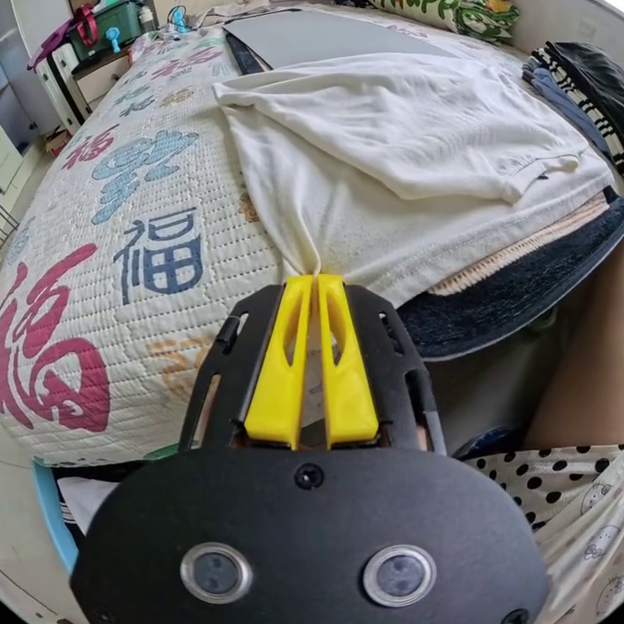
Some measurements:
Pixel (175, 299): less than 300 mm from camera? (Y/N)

Y

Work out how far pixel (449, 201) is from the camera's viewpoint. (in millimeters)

Approximately 243 mm.

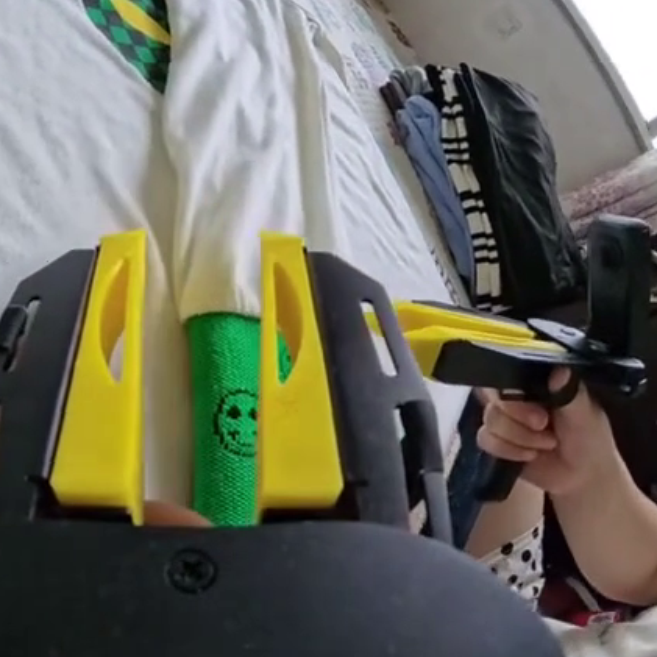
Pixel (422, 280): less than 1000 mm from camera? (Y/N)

Y

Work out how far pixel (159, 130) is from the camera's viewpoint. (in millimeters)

Approximately 278 mm.

